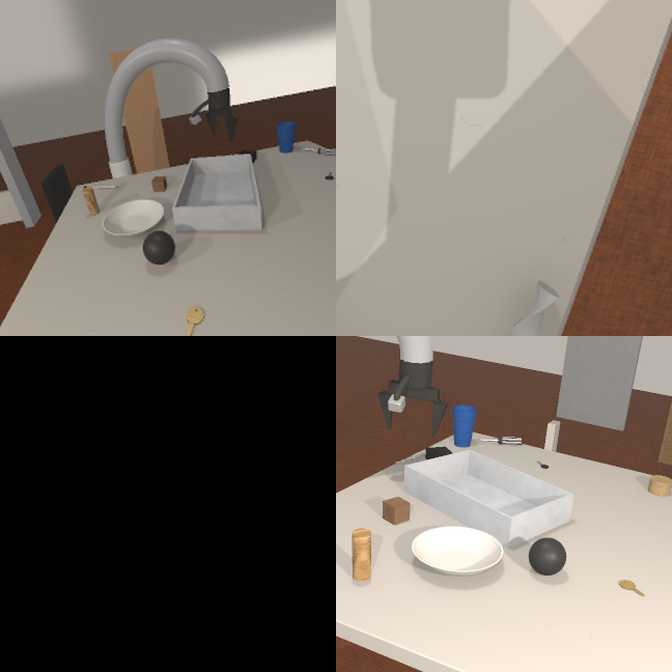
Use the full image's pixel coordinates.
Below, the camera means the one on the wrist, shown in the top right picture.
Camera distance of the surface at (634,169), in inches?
~32.9 inches
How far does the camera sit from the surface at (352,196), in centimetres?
~17.6 centimetres
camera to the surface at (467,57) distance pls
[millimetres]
~168 millimetres
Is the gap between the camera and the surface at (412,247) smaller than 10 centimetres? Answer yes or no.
no
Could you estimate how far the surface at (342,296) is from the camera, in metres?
~0.185 metres
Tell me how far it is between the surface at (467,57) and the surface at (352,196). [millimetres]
~50 millimetres
